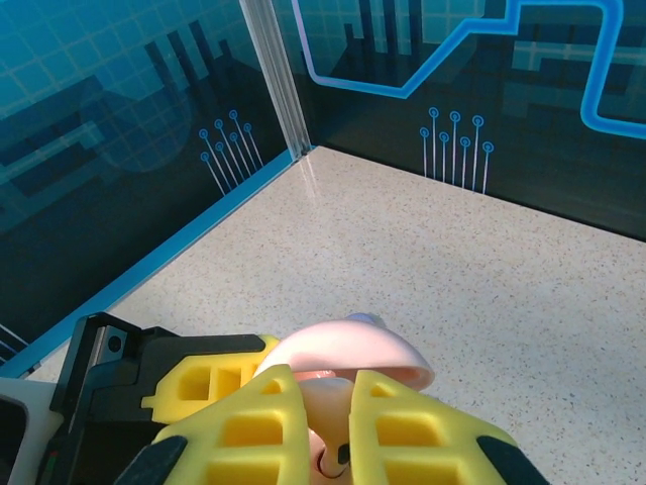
how far away is point (287, 95) from the camera in this shot
Measure in centimetres. Use a full sentence. Answer: The z-distance from the camera to point (287, 95) is 81.8 cm.
What depth does the camera see point (561, 437) at in centimetres? Use a full sentence. Answer: The depth of point (561, 437) is 38.3 cm.
Which of point (125, 283) and point (519, 243) is at the greater distance from the camera? Use a full sentence. Answer: Depth comparison of point (125, 283) and point (519, 243): the farther is point (125, 283).
